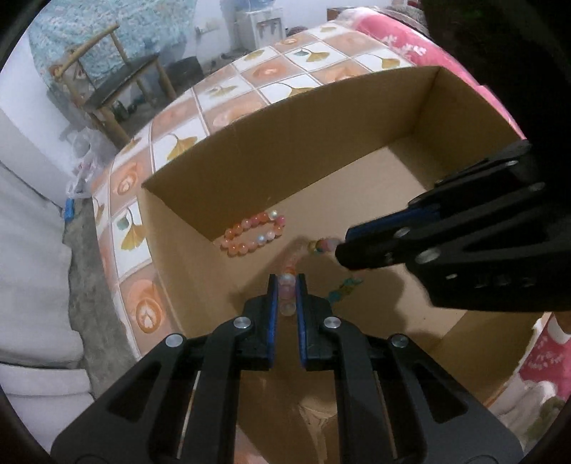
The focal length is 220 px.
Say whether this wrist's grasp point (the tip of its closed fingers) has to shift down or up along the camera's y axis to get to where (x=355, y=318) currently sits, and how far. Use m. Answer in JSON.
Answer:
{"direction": "down", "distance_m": 0.046}

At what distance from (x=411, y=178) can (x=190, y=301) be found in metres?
0.245

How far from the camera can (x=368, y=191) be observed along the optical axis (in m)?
0.218

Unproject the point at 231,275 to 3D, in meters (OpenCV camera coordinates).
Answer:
(-0.053, 0.046, 0.199)

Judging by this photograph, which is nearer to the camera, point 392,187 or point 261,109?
point 261,109

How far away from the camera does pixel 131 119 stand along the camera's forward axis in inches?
43.35

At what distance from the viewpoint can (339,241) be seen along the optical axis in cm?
20.1

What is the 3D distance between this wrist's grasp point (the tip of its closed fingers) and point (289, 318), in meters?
0.067

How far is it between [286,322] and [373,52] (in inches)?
18.70

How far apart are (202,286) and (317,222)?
125 mm

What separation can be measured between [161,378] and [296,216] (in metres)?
0.184

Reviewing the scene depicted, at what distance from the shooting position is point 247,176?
16.5 centimetres

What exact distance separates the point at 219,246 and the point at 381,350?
0.177m

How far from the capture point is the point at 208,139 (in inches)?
4.74

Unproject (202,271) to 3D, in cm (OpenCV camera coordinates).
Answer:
(-5.8, 3.0, 13.9)

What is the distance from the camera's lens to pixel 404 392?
4.3 centimetres

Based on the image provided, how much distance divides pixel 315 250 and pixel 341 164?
0.316 feet

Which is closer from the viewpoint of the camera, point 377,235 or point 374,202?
point 377,235

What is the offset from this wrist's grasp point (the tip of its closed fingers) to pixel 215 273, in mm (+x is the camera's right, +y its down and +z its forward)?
(-56, 2, 32)

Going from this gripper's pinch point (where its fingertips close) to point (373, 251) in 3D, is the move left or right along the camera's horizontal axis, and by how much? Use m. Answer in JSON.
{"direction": "right", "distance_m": 0.041}

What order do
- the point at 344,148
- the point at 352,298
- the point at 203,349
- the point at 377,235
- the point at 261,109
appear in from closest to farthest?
the point at 203,349 < the point at 377,235 < the point at 261,109 < the point at 352,298 < the point at 344,148

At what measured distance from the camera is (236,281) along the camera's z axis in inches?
7.77

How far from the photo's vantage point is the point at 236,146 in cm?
13.6

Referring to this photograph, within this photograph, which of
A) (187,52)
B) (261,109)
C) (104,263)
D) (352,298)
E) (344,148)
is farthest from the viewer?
(187,52)

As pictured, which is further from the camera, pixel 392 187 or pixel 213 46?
pixel 213 46

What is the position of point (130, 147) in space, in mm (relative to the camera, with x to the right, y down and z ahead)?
(-280, -141, 299)

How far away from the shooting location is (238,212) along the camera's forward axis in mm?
198
